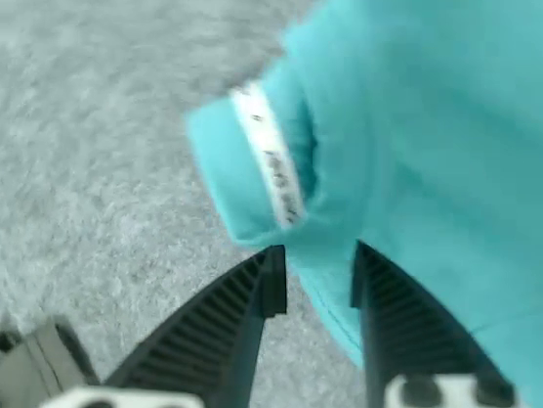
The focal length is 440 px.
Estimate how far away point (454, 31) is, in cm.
14.3
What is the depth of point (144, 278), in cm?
19.5
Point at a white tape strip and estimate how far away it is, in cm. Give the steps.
Pixel: (269, 157)
Edges: (244, 84), (297, 222)
Size in the image = sqrt((297 - 244)**2 + (222 - 84)**2) = 148 px
Actual size ~ 5.1 cm
Distance = focal length * actual size / size in the image = 440 * 5.1 / 148 = 15.2 cm
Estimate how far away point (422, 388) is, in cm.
7.5
